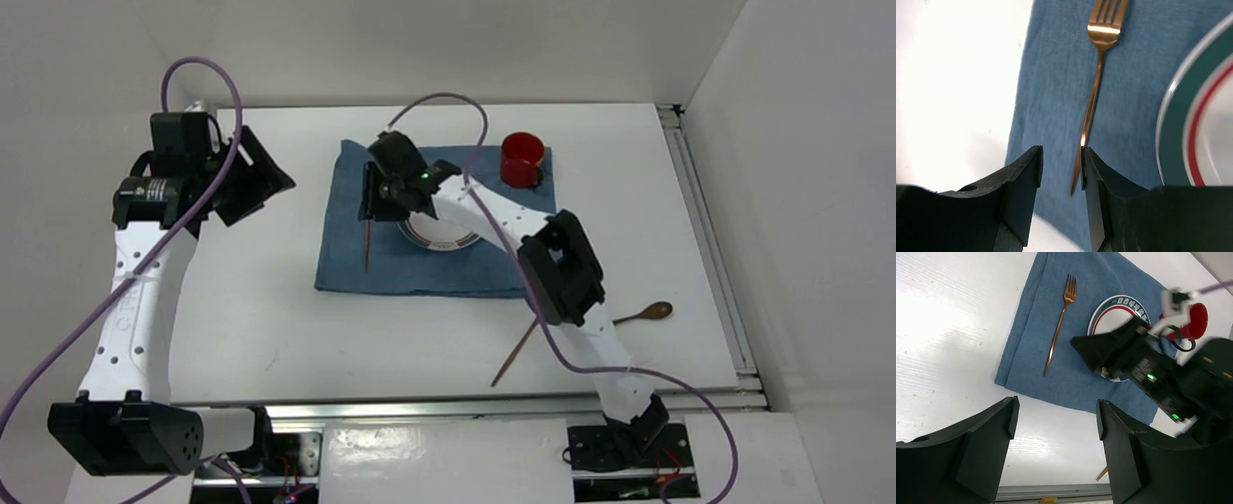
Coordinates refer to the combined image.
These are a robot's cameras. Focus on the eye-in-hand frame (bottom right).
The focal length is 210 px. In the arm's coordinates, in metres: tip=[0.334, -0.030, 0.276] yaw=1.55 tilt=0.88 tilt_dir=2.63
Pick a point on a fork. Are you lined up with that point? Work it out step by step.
Fork: at (1058, 325)
Spot straight below the gripper: (991, 371)
Error right in the picture ≈ 0.130 m
Error up in the picture ≈ 0.088 m
Picture right, in the arm's axes = (cos(yaw), sin(yaw)) = (cos(1.55), sin(1.55)) = (0.021, 1.000)
Picture up, in the arm's axes = (-sin(yaw), cos(yaw)) = (-1.000, 0.021)
Move = error right * picture right + error up * picture up = 0.130 * (0.021, 1.000) + 0.088 * (-1.000, 0.021) = (-0.085, 0.132) m
Target = tip + move = (0.334, -0.030) + (-0.085, 0.132) = (0.249, 0.102) m
Length of the move = sqrt((-0.085)^2 + 0.132^2) = 0.157 m
Lined up (within 0.02 m)? 0.157 >= 0.02, so no
